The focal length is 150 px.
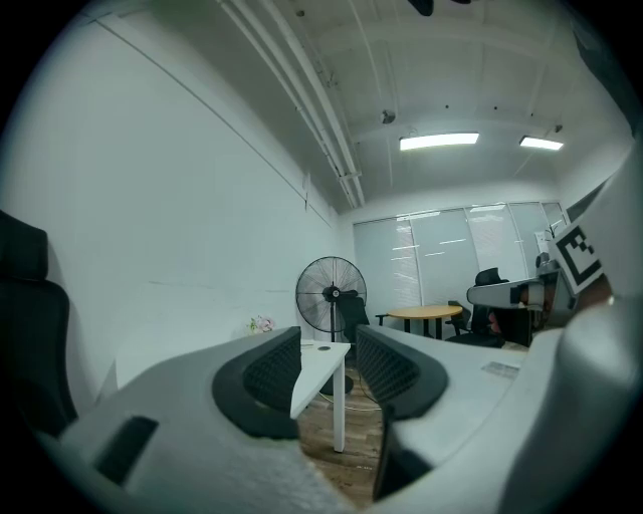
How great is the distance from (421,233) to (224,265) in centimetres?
278.9

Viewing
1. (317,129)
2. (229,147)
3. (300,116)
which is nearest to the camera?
(229,147)

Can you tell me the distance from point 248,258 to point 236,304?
30.5cm

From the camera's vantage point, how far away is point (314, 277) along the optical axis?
1.523 m

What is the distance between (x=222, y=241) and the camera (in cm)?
77.0

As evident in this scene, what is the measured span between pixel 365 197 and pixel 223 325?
3.050 metres

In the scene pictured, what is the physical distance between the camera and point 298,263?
1505 mm

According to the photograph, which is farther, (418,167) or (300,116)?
(418,167)

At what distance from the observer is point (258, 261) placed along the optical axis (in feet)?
3.340

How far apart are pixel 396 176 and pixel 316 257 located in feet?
7.887

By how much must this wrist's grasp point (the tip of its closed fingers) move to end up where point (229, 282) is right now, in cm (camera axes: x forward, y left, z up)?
(67.4, 55.5, -10.5)

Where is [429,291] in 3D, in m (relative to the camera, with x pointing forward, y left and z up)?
(2.129, -1.686, -0.589)

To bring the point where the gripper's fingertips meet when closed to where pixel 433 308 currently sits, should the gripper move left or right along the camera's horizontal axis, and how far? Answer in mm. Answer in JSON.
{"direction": "right", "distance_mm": 1471}

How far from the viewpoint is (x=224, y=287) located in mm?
746

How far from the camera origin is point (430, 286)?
214.1 cm

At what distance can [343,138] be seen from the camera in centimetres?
148.6

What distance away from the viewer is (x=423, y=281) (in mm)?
2203

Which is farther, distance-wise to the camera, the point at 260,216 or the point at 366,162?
the point at 366,162

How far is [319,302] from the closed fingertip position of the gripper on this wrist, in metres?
1.464

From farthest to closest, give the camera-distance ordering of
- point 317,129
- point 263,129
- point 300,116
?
point 300,116 > point 317,129 > point 263,129

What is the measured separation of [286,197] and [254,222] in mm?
549

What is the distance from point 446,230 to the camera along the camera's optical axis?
7.167 feet

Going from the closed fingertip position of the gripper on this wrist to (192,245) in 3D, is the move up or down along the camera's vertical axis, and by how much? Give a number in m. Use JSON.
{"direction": "up", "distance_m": 0.101}

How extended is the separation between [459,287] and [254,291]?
2.814 metres

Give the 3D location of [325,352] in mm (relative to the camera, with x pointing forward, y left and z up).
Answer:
(661, -2, -474)

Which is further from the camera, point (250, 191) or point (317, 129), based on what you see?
point (317, 129)

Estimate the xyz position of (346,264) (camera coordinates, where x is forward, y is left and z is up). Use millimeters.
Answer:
(1628, -232, -101)
